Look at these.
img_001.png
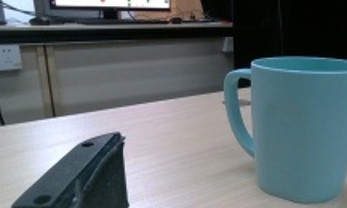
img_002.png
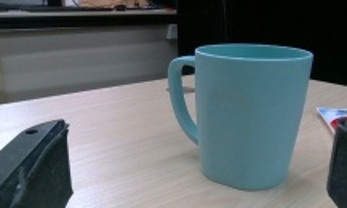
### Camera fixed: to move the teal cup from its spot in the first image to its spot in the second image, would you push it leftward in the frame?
yes

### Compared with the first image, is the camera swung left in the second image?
no

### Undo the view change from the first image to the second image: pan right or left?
left

